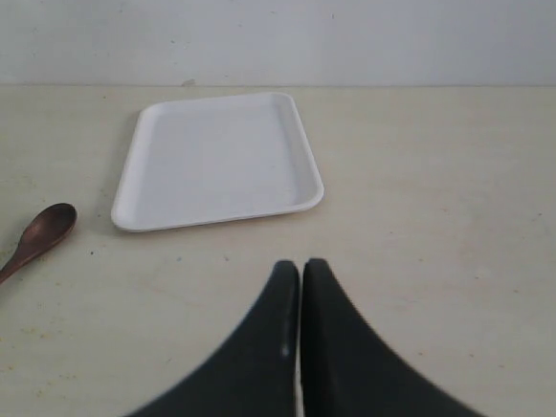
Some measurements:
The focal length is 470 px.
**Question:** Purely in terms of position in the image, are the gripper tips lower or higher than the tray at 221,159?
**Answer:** Lower.

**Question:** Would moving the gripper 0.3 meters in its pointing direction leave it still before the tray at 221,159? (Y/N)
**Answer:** Y.

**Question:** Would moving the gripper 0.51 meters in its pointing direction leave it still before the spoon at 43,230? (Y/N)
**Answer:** N.

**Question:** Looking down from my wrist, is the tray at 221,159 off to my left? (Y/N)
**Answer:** Y.

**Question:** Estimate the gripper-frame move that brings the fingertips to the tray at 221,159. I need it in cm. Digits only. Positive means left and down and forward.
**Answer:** [+8.6, +10.1, +39.0]

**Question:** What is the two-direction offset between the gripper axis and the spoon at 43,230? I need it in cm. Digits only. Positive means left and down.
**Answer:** [+22.1, +12.3]

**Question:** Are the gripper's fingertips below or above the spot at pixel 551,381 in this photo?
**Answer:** Above.

